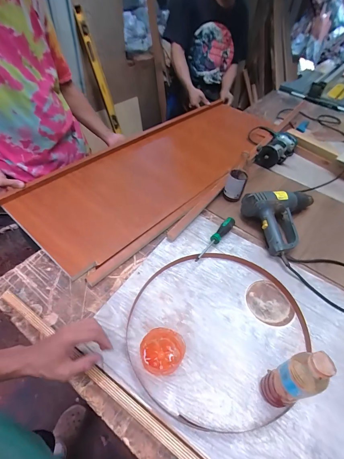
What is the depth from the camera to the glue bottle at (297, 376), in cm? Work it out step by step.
Opposite edges: (262, 396), (332, 361)
Actual span across the line of sight ~ 12.9 cm
Span in the image = sqrt((332 - 262)**2 + (396 - 361)**2) = 78 px
Focal length ~ 250 px
Distance = focal length * actual span / span in the image = 250 * 12.9 / 78 = 41.3 cm
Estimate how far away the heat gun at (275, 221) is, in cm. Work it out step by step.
Opposite edges: (241, 201), (313, 201)
Actual span across the line of sight ~ 22.0 cm
Span in the image = 313 - 241 = 72 px
Distance = focal length * actual span / span in the image = 250 * 22.0 / 72 = 76.4 cm
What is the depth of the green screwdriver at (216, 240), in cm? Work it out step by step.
Opposite edges: (233, 219), (195, 260)
Actual span across the line of sight ~ 15.8 cm
Span in the image = sqrt((233 - 195)**2 + (260 - 219)**2) = 56 px
Distance = focal length * actual span / span in the image = 250 * 15.8 / 56 = 70.5 cm
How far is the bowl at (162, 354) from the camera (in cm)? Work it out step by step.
Opposite edges: (162, 327), (162, 375)
Actual span across the line of sight ~ 9.4 cm
Span in the image = 375 - 327 = 48 px
Distance = focal length * actual span / span in the image = 250 * 9.4 / 48 = 49.0 cm
